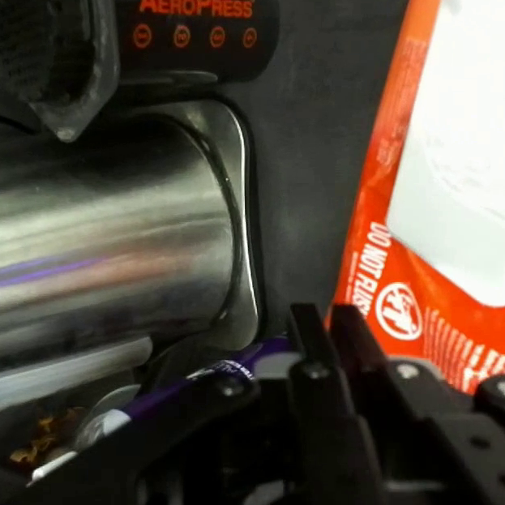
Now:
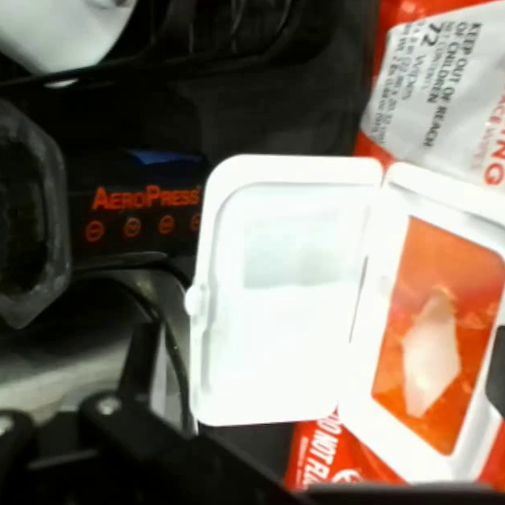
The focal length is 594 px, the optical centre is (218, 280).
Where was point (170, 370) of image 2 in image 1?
[221, 201]
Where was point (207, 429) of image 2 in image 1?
[258, 266]
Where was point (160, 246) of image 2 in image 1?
[211, 66]
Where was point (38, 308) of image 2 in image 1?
[88, 116]
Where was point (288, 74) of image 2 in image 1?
out of view
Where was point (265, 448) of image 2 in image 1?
[316, 278]
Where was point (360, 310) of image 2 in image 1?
[424, 101]
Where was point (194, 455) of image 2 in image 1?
on the gripper
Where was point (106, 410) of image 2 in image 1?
on the gripper
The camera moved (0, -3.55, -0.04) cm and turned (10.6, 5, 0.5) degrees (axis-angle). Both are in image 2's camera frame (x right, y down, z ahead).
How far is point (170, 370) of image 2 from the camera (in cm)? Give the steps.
Match in image 1: (221, 201)
Lens distortion: small
Without the rotation = (221, 201) rotated by (-10.6, -5, -0.5) degrees = (169, 312)
Parallax in y = 312 − 370 = -58 px
Pixels from centre = 312 − 280 = 32 px
Depth = (focal length × move down − pixels from centre × move ahead) ÷ parallax = (594 × (-3.55) − 32 × (-0.04)) ÷ (-58) = (-2108.7 − (-1.28)) ÷ (-58) = -2107.42 ÷ (-58) = 36.3 cm
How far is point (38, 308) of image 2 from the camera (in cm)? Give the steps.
Match in image 1: (88, 116)
Lens distortion: small
Without the rotation = (88, 116) rotated by (-10.6, -5, -0.5) degrees = (37, 229)
Parallax in y = 229 − 308 = -79 px
Pixels from centre = 229 − 280 = -51 px
Depth = (focal length × move down − pixels from centre × move ahead) ÷ parallax = (594 × (-3.55) − (-51) × (-0.04)) ÷ (-79) = (-2108.7 − 2.04) ÷ (-79) = -2110.74 ÷ (-79) = 26.7 cm
